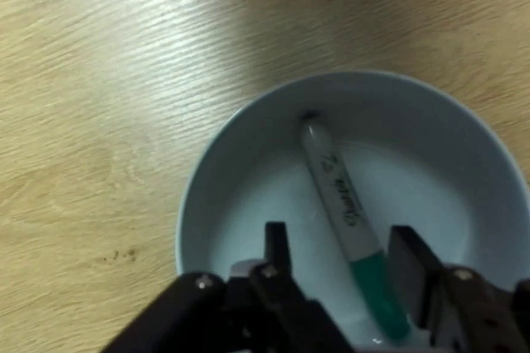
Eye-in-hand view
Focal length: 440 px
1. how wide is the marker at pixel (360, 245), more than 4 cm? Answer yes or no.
No
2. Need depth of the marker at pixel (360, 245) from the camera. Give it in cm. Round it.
27
